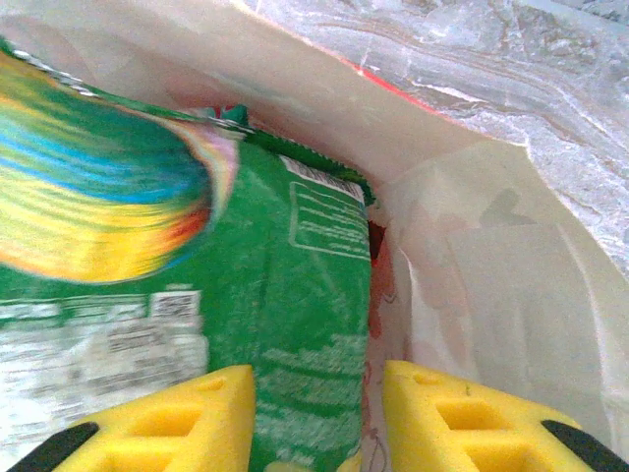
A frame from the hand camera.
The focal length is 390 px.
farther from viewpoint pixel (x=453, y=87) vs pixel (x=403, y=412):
Pixel (x=453, y=87)
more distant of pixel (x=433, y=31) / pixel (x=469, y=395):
Pixel (x=433, y=31)
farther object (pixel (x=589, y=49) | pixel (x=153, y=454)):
Pixel (x=589, y=49)
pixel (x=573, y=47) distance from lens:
36cm
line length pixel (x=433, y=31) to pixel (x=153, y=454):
39cm
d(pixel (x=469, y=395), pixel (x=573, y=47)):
41cm
